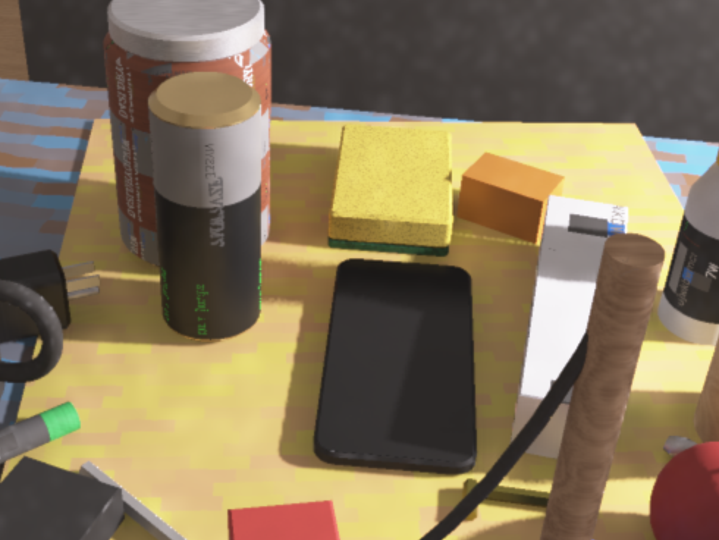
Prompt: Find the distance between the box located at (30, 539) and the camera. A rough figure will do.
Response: 44 cm

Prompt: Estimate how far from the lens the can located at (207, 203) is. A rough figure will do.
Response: 52 cm

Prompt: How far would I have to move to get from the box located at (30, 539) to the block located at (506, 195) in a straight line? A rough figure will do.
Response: 35 cm

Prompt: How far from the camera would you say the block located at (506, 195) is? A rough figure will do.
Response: 66 cm

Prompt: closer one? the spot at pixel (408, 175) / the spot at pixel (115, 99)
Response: the spot at pixel (115, 99)

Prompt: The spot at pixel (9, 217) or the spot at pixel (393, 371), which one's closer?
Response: the spot at pixel (393, 371)

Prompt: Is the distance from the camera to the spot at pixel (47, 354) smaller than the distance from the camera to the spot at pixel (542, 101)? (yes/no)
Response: yes

